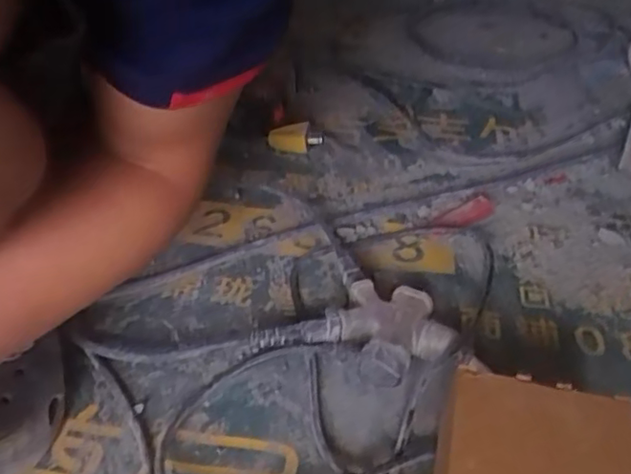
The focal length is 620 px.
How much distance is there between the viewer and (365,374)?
1.528 feet

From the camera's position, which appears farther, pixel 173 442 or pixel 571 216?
pixel 571 216

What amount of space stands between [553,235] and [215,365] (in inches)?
13.36

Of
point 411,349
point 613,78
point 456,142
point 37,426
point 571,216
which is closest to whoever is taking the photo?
point 37,426

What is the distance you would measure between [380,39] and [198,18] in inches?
27.98

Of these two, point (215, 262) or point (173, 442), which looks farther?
point (215, 262)

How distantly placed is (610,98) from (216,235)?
1.765 ft

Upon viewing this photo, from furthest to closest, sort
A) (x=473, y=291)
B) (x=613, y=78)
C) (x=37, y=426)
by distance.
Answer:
1. (x=613, y=78)
2. (x=473, y=291)
3. (x=37, y=426)

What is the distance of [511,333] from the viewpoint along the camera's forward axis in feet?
1.652

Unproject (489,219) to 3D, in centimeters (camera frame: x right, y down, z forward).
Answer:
(17.3, -1.7, 61.5)

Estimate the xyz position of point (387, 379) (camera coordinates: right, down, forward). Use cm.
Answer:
(5.3, 10.5, 45.8)

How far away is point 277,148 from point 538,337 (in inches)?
13.65

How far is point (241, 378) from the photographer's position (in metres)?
0.469

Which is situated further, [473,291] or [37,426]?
[473,291]

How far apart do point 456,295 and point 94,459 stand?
31.5 cm

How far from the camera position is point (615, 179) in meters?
0.634

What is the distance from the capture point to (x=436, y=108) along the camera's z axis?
2.559ft

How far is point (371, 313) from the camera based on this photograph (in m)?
0.490

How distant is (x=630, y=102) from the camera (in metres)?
0.764

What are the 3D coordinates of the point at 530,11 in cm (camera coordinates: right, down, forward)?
(35.6, -37.3, 103.2)

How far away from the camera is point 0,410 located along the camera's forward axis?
40.8 centimetres

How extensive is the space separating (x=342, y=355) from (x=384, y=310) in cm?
5.4

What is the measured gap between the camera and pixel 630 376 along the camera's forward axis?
476 mm
